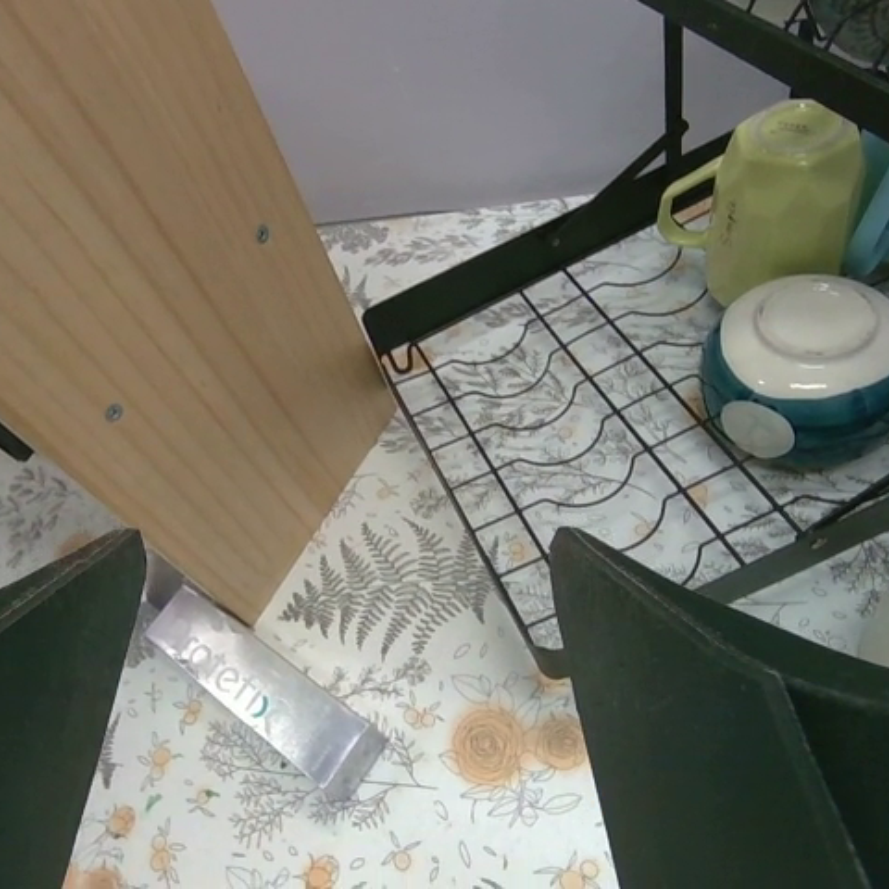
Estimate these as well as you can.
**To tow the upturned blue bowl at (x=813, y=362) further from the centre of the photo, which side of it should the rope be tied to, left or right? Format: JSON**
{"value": "right"}

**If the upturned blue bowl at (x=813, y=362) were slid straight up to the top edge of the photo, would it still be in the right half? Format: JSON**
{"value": "yes"}

